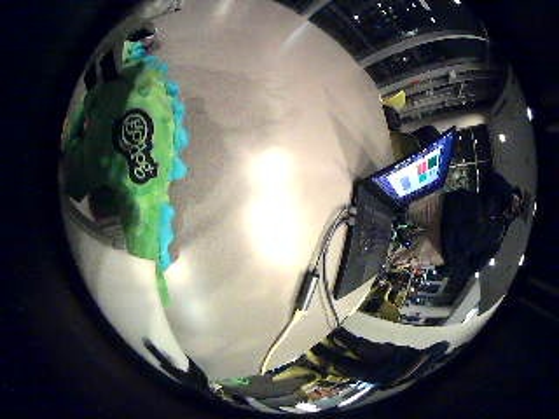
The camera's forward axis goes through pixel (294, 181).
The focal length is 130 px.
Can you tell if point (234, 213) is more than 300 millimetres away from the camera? no
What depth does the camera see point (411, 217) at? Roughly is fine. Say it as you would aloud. eight hundred sixty-nine millimetres
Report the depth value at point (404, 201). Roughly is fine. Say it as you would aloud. three hundred eighty-nine millimetres
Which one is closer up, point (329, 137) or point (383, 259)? point (329, 137)
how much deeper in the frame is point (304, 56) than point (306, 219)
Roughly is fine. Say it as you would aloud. fifty millimetres
